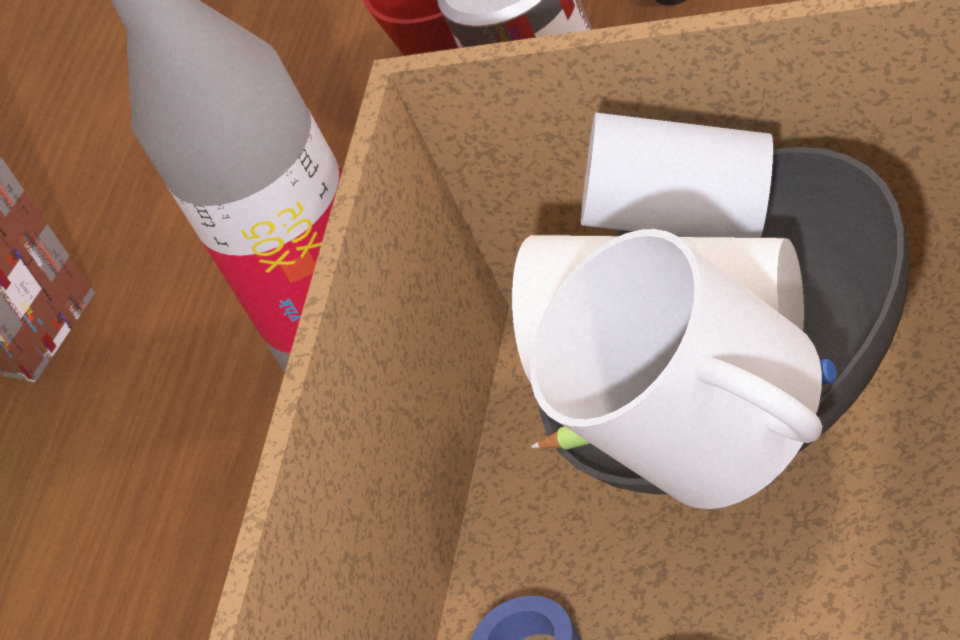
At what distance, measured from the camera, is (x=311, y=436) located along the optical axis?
102.1cm

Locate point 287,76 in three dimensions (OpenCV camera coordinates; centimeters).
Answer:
(-8.9, -11.3, 114.3)

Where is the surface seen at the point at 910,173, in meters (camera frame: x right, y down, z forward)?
(0.196, -0.067, 1.123)

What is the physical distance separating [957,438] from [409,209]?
0.269m

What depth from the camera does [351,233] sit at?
1076mm

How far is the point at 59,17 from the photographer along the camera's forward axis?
155.7 cm

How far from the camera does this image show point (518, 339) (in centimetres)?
104.7

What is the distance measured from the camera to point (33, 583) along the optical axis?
4.067 ft

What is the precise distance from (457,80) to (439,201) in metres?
0.071

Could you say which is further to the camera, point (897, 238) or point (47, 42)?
point (47, 42)

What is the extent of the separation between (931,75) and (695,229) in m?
0.123

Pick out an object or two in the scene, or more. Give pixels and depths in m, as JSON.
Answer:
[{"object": "mug", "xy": [706, 389], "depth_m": 0.921}]

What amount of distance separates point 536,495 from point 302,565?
186 millimetres

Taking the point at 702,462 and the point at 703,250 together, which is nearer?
the point at 702,462

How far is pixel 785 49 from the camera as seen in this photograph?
3.532 ft

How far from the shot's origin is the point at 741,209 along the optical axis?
41.63 inches

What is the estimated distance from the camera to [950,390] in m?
1.116

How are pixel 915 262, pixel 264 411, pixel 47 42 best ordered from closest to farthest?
pixel 915 262 < pixel 264 411 < pixel 47 42
